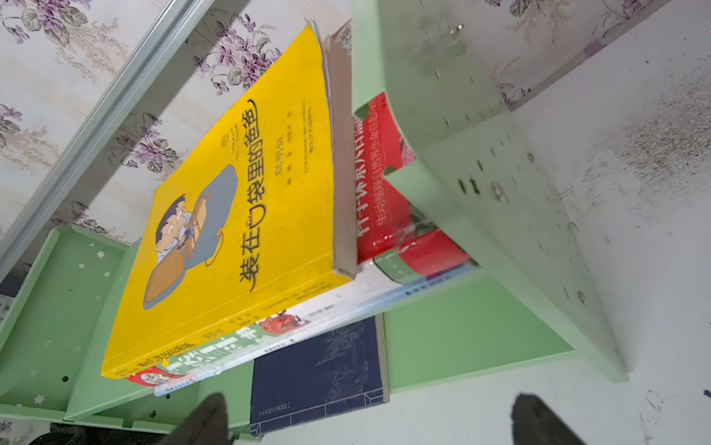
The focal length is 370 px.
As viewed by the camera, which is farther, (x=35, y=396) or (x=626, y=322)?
(x=35, y=396)

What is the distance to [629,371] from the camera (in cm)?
33.1

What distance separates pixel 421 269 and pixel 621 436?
29.5 centimetres

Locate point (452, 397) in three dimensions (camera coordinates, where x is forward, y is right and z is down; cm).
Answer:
(42.6, 10.9, 18.1)

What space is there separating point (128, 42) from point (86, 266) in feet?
0.888

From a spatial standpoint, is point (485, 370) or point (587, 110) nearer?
point (485, 370)

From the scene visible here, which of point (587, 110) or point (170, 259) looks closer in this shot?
point (170, 259)

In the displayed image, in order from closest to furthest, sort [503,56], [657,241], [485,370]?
[485,370] < [657,241] < [503,56]

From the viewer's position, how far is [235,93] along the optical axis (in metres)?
0.536

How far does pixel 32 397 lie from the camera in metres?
0.406

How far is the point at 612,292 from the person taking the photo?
0.361 metres

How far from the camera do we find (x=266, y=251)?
180 millimetres

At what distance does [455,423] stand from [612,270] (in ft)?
0.722

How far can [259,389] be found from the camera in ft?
1.452

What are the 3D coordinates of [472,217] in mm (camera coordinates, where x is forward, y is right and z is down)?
(127, 40, -2)

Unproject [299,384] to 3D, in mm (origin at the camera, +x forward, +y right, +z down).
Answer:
(403, -58, 157)

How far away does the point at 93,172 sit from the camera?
613 millimetres

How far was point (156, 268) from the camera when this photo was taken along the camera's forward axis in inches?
10.40

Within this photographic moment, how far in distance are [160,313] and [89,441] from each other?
40.9 centimetres

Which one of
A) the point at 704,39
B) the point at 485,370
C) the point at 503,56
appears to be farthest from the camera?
the point at 503,56

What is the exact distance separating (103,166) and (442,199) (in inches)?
25.85

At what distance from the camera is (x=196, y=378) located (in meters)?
0.261

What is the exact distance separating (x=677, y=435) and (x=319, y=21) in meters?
0.532
